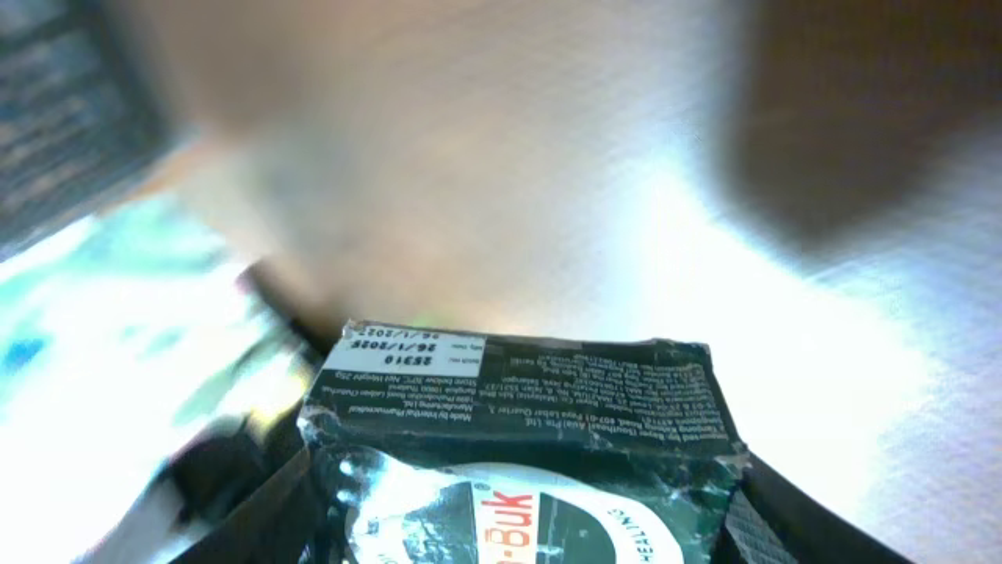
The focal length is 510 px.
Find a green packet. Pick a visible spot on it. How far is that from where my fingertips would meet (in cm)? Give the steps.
Where the fingertips would meet: at (495, 466), depth ≈ 9.5 cm
Green packet: at (517, 448), depth ≈ 6.4 cm
Ahead = object depth − fingertip depth = 6.4 − 9.5 = -3.1 cm
Right of the fingertips ≈ 0.3 cm
Down from the fingertips ≈ -1.3 cm
Straight-line distance = √(ahead² + right² + down²) = √((-3.1)² + 0.3² + (-1.3)²) = 3.4 cm
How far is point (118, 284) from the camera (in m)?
0.818
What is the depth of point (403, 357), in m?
0.077
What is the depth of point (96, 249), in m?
0.773
